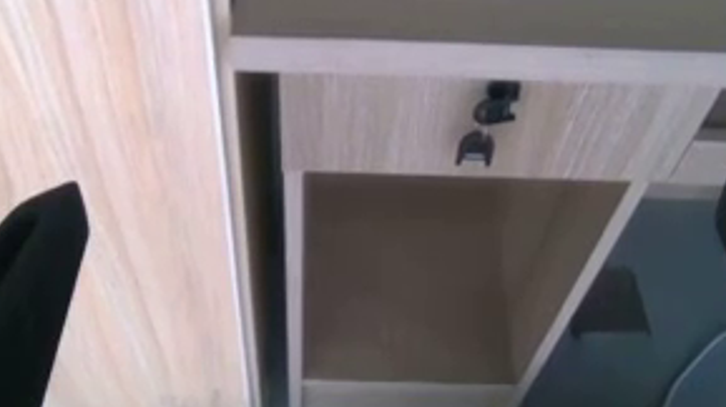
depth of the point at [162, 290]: 71.9 cm.
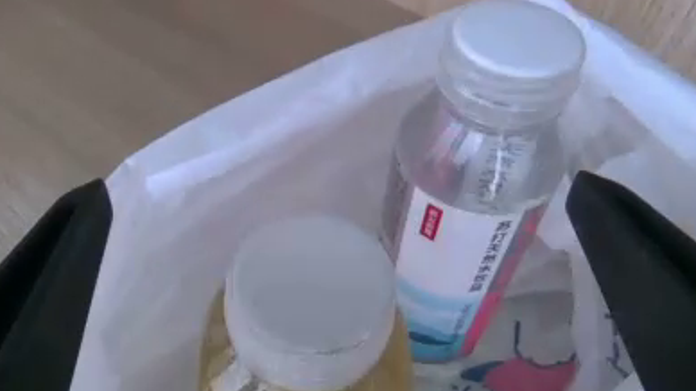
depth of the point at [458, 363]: 29.0 cm.
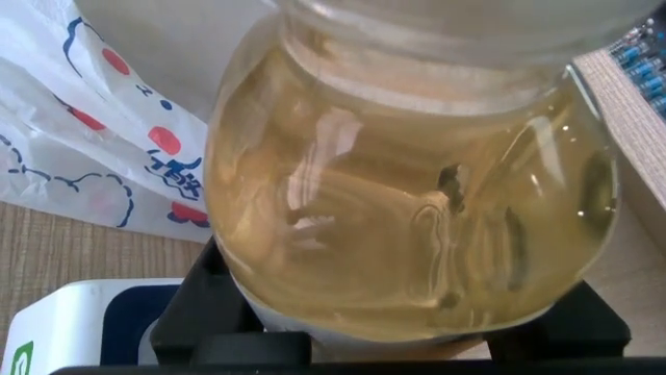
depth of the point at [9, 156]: 15.4 cm.
